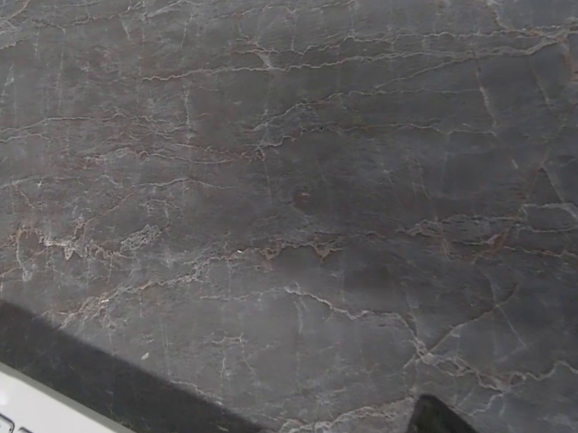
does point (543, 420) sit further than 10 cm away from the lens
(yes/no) Yes.
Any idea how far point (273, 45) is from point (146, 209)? 10.6 cm.
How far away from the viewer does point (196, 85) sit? 24.3 cm.
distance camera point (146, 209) 22.8 cm.
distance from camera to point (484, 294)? 21.7 cm.
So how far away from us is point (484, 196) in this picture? 22.6 cm.
